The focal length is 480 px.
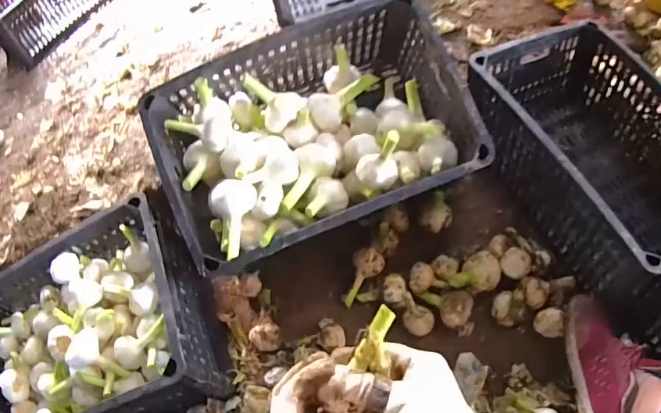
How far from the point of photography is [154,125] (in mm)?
673

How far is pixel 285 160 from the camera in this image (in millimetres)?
687

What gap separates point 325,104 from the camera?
0.766 m

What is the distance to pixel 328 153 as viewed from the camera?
2.386 ft

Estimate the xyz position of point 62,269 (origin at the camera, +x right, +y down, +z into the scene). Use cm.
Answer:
(-42.9, 8.2, 68.1)

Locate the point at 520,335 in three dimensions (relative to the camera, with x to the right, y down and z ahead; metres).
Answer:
(0.306, 0.201, 0.713)

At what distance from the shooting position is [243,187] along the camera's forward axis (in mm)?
647

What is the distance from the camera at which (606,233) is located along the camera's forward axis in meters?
0.574

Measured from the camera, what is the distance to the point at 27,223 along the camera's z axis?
915 millimetres

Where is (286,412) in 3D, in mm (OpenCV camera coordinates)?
(-36, 159, 350)

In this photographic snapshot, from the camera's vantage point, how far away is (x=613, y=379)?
0.556 m

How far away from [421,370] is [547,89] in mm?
727

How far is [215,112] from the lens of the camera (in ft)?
2.311
